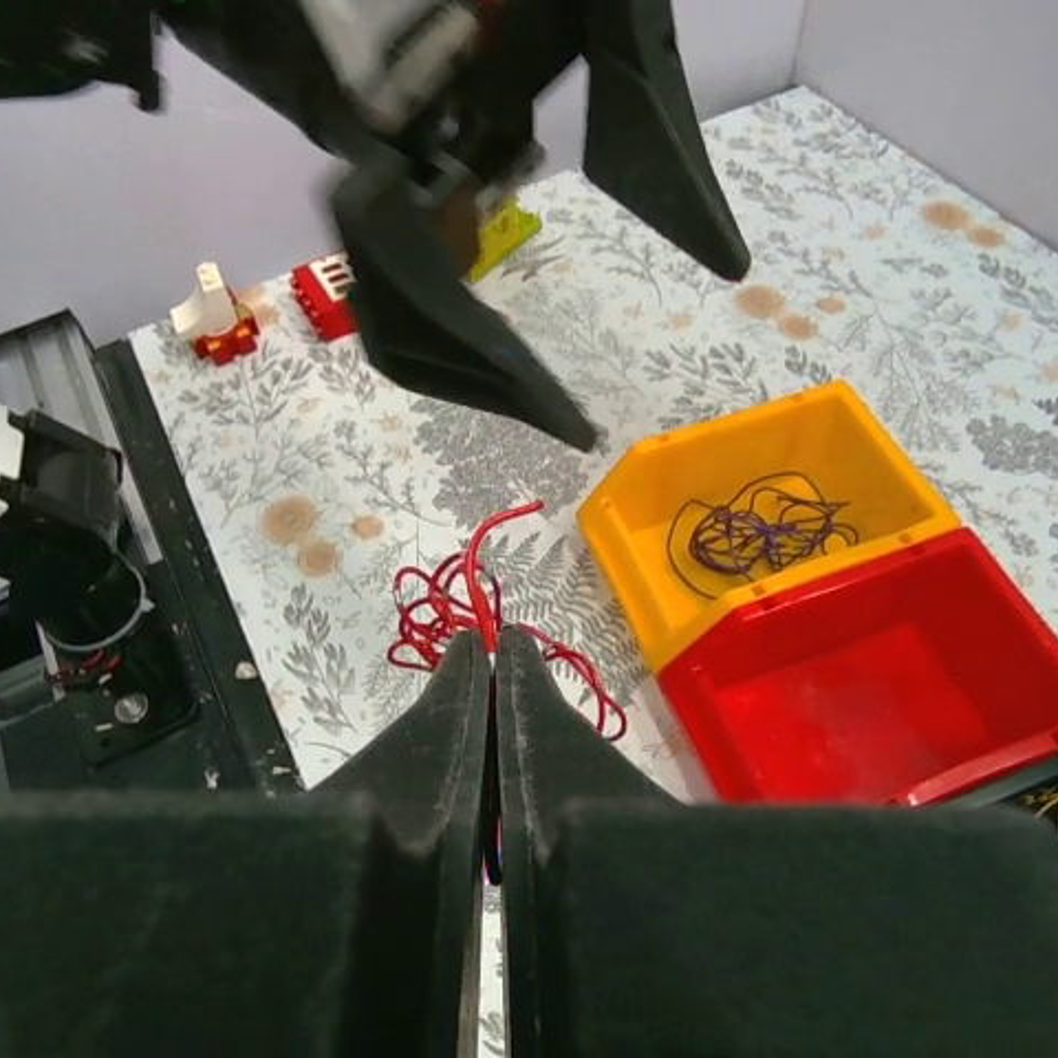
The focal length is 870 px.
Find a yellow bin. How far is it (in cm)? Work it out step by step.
Location: (807, 441)
Edges: (607, 577), (892, 438)
Size in the image = √((892 - 607)² + (577 - 438)²) = 317 px
Physical size ≈ 18.3 cm
Distance from the camera = focal length × physical size / size in the image = 870 × 18.3 / 317 = 50.2 cm
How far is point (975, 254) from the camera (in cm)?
70.5
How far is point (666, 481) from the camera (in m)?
0.535
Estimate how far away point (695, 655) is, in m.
0.457
